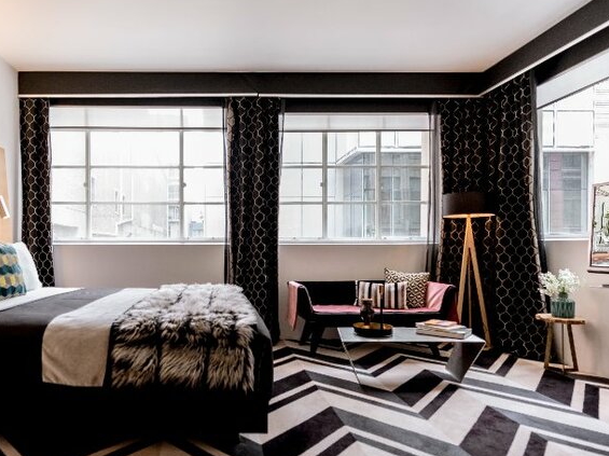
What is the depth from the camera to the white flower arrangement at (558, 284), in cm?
355.1
